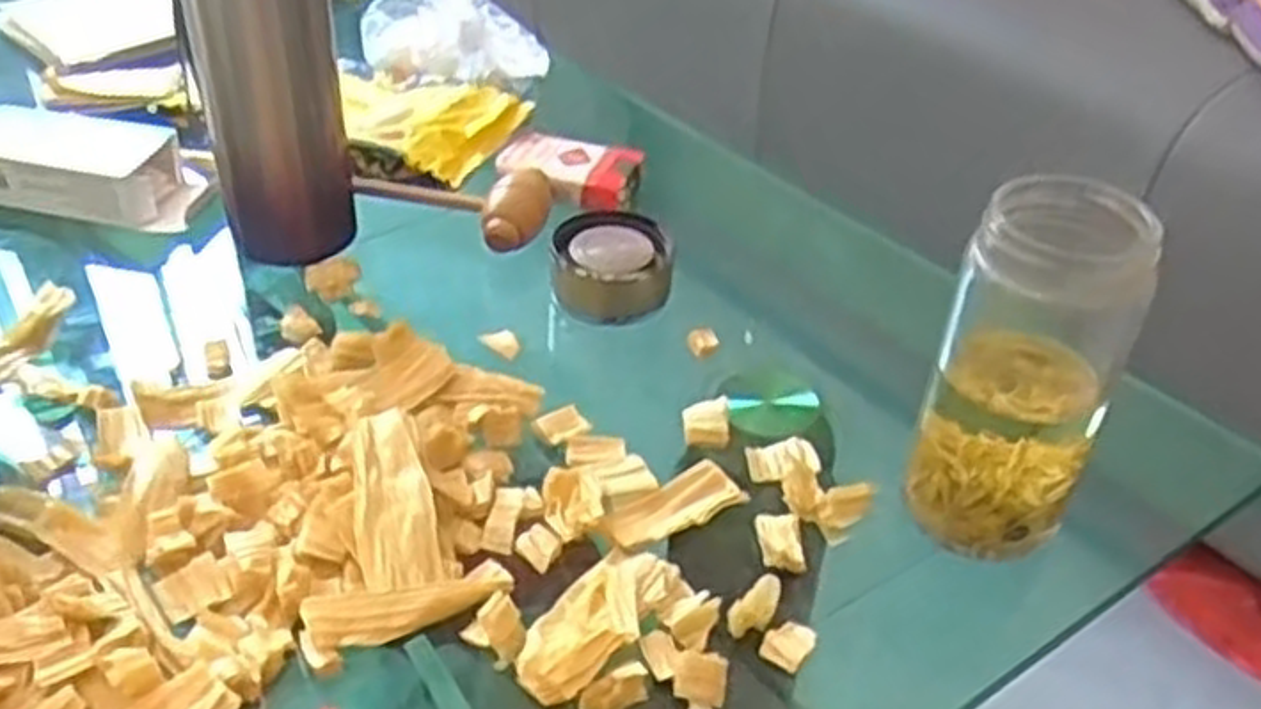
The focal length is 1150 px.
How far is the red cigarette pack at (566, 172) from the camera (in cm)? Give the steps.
Endpoints: (494, 159), (640, 183)
True span ≈ 9.5 cm
Span in pixels = √((640 − 494)² + (183 − 159)²) = 148 px
Depth = focal length × true span ÷ span in pixels = 1150 × 9.5 ÷ 148 = 73.8 cm
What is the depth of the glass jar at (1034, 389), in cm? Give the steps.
Endpoints: (1090, 178), (966, 553)
True span ≈ 16.3 cm
Span in pixels = √((1090 − 966)² + (553 − 178)²) = 395 px
Depth = focal length × true span ÷ span in pixels = 1150 × 16.3 ÷ 395 = 47.5 cm
